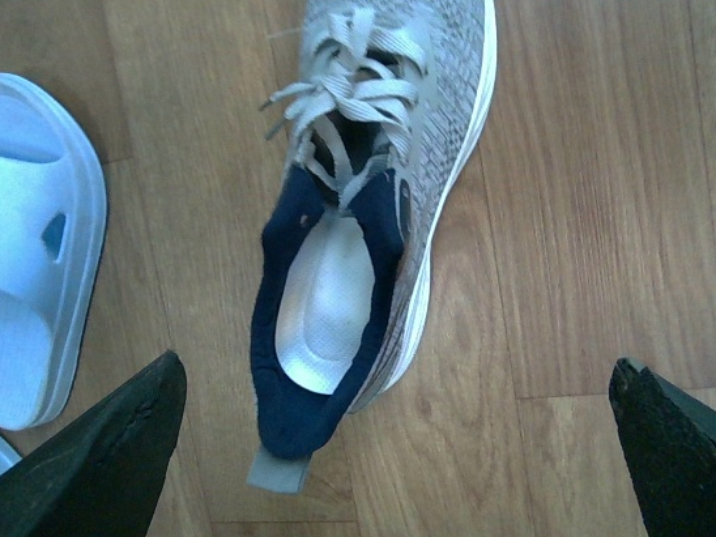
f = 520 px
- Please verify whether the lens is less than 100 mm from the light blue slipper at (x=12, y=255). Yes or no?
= no
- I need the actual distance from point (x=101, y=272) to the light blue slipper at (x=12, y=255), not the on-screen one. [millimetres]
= 58
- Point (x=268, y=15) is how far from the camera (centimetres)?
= 29.6
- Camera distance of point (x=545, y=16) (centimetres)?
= 26.8
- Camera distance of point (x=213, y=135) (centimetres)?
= 31.5
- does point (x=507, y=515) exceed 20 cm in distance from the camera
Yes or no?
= yes
